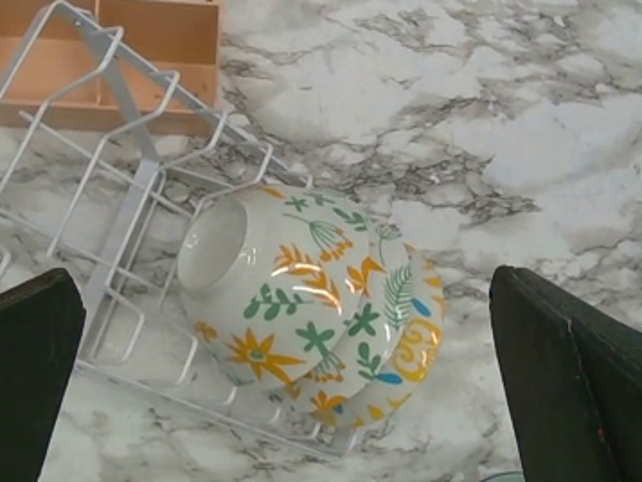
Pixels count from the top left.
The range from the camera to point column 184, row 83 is 0.54 m.
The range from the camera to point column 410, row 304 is 0.39 m.
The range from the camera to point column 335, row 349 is 0.37 m.
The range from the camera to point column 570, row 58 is 0.62 m.
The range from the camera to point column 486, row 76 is 0.60 m.
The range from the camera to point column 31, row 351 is 0.13 m.
